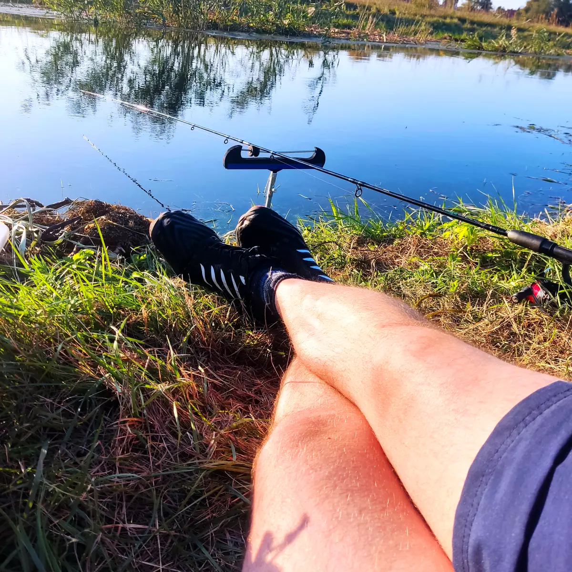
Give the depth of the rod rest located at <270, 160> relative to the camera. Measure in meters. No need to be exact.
1.3 metres
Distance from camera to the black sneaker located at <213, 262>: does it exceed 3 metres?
no
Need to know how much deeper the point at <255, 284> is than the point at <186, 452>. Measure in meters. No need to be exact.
0.3 metres
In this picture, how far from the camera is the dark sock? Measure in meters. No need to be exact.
1.1 metres
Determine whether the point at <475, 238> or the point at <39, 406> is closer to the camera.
the point at <39, 406>
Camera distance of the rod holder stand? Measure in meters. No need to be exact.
1.4 metres
